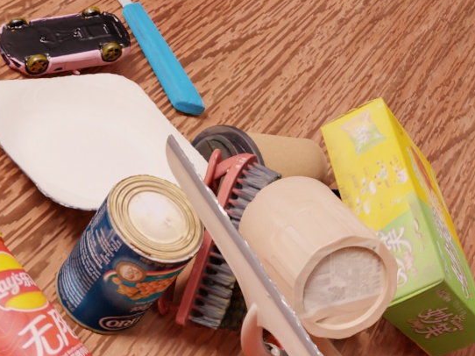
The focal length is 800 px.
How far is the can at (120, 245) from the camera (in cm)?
59.5
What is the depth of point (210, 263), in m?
0.61
